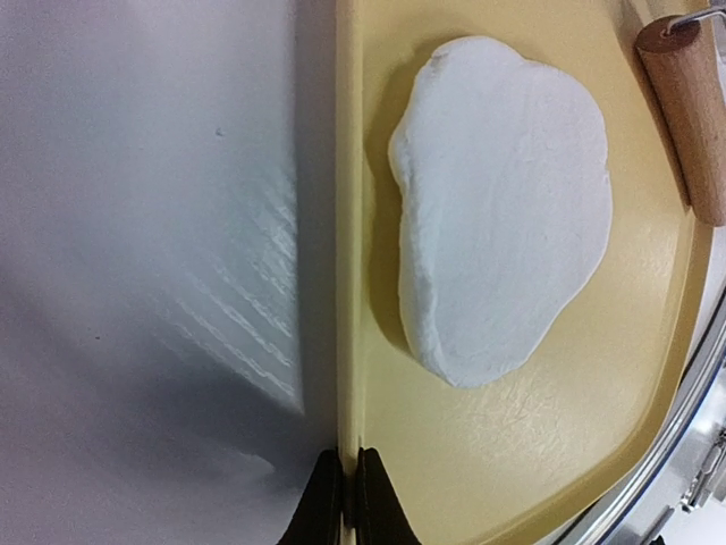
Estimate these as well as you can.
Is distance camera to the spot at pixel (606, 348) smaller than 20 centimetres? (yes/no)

yes

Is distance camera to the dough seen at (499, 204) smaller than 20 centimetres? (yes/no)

yes

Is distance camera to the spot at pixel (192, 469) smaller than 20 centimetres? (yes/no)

yes

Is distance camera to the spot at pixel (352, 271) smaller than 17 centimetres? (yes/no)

yes

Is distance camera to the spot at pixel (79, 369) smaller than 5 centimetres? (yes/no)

no

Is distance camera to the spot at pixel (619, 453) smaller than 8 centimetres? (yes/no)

no

